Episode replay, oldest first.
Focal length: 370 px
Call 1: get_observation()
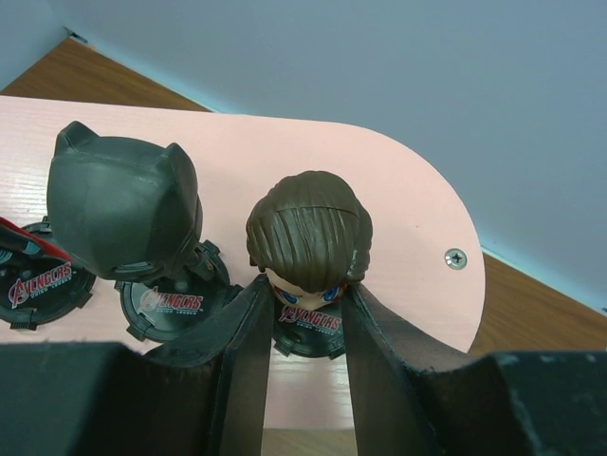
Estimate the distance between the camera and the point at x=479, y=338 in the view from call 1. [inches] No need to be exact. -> 22 in.
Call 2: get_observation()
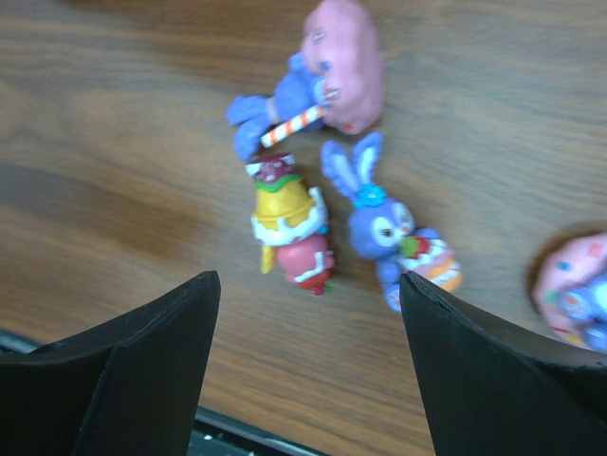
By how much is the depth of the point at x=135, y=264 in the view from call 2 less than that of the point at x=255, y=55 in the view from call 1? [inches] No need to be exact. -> 11 in.
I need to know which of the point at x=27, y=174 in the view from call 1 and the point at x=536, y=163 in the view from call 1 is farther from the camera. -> The point at x=536, y=163 in the view from call 1.
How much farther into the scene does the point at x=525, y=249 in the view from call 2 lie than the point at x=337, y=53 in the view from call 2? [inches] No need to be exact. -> 2 in.
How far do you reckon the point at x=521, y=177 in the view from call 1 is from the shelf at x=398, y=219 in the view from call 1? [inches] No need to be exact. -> 13 in.
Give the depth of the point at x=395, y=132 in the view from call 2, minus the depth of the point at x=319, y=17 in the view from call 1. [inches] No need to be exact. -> -9 in.
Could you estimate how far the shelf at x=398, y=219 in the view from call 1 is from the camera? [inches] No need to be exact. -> 9 in.
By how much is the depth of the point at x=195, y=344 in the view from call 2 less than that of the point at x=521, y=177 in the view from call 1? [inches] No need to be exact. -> 14 in.
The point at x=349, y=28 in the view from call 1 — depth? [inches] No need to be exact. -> 17 in.
